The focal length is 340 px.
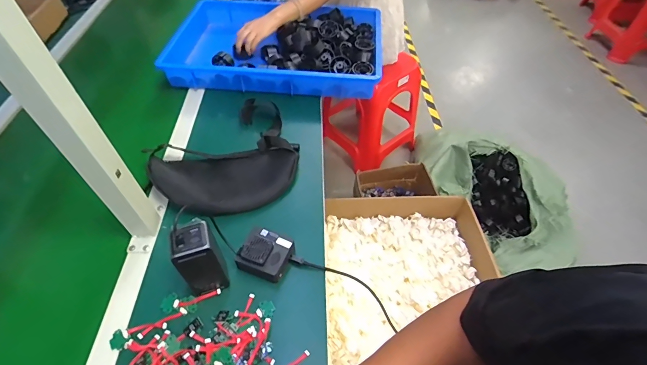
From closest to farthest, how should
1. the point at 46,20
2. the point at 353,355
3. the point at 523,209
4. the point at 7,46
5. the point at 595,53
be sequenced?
the point at 7,46, the point at 353,355, the point at 46,20, the point at 523,209, the point at 595,53

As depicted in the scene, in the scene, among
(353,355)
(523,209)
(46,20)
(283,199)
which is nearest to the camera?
(283,199)

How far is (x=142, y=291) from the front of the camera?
0.553 metres

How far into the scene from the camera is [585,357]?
0.232m

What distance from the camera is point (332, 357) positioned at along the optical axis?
876 mm

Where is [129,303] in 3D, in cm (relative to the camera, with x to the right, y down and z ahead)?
(-30.3, 18.8, 54.1)

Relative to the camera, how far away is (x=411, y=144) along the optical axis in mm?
1779

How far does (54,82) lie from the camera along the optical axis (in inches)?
15.26

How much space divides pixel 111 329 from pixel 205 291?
0.146 metres

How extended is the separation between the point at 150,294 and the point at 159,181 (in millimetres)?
200

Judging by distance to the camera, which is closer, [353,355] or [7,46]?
[7,46]

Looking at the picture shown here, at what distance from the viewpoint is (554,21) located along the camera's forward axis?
2.305m

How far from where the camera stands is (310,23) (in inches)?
38.58

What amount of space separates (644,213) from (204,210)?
1776 mm

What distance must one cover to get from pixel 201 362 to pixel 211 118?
524 millimetres

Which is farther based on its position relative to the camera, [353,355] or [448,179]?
[448,179]

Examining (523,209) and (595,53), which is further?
(595,53)

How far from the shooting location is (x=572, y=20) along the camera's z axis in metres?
2.254

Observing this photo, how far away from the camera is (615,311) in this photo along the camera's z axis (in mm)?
232

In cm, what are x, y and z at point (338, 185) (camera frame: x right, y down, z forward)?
(7.4, 1.1, 165.0)

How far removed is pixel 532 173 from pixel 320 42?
95.1cm

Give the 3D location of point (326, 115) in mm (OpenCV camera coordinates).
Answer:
(12, -335, 1720)

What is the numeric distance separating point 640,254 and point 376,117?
1.183m
